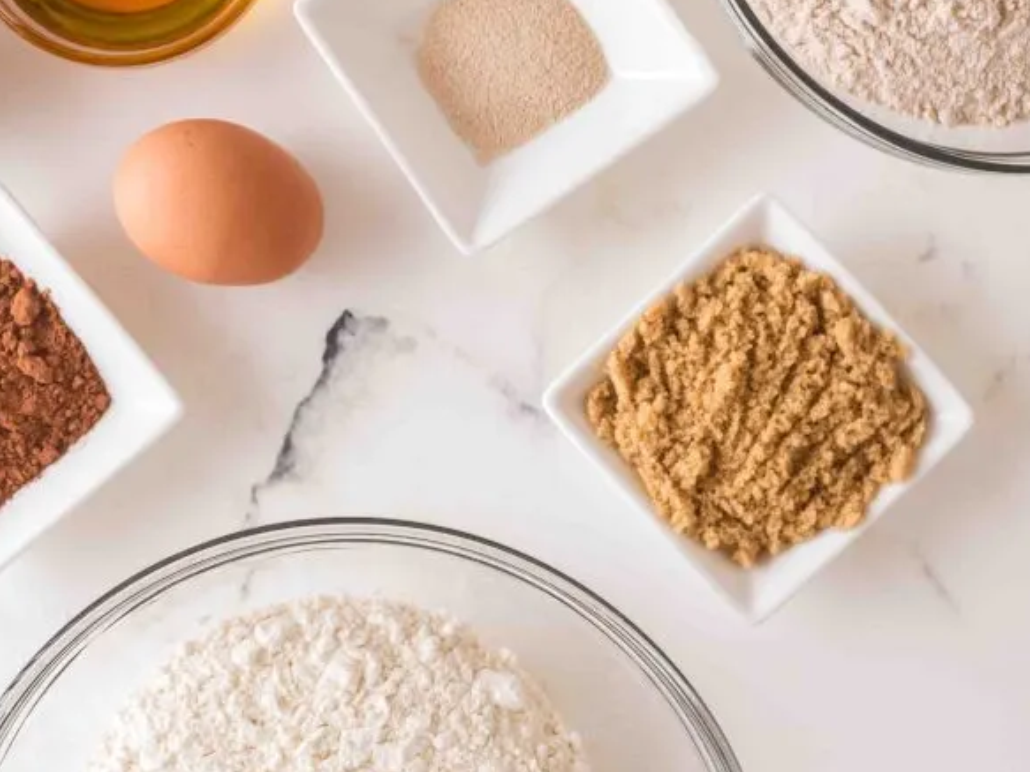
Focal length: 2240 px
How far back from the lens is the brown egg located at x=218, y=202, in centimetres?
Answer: The z-distance from the camera to the brown egg located at x=218, y=202 is 57.5 cm.
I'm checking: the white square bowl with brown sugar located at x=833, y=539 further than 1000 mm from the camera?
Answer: nope
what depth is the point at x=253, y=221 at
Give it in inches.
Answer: Looking through the camera, the point at x=253, y=221 is about 22.7 in away.
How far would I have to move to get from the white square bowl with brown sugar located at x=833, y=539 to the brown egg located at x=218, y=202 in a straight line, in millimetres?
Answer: Measured point to point, the white square bowl with brown sugar located at x=833, y=539 and the brown egg located at x=218, y=202 are 181 mm apart.
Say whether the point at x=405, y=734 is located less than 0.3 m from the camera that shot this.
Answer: nope
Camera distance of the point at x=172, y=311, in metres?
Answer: From where the picture was taken, the point at x=172, y=311 is about 0.613 m away.
